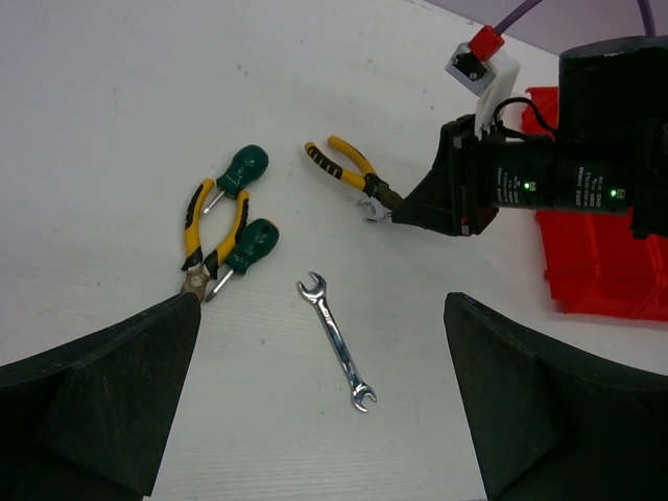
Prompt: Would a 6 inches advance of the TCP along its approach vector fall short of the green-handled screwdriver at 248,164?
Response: yes

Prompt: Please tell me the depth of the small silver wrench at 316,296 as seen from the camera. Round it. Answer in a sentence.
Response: It's about 16 inches away.

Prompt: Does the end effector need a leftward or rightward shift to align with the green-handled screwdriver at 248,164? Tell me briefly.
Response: Left, that's it.

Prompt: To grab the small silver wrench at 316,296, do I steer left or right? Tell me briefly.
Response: Hmm, left.

